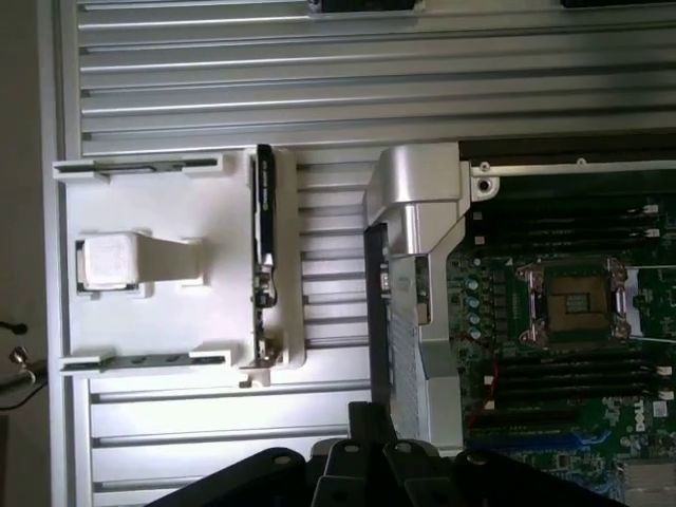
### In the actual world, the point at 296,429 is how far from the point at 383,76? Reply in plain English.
The point at 296,429 and the point at 383,76 sit about 33cm from each other.

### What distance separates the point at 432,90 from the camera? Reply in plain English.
From the look of it, the point at 432,90 is 38cm from the camera.

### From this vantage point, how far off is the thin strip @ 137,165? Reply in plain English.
In camera coordinates, the thin strip @ 137,165 has a depth of 35cm.

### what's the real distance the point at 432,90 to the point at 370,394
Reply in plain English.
The direct distance between the point at 432,90 and the point at 370,394 works out to 29cm.

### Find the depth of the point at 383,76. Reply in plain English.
The point at 383,76 sits 38cm from the camera.

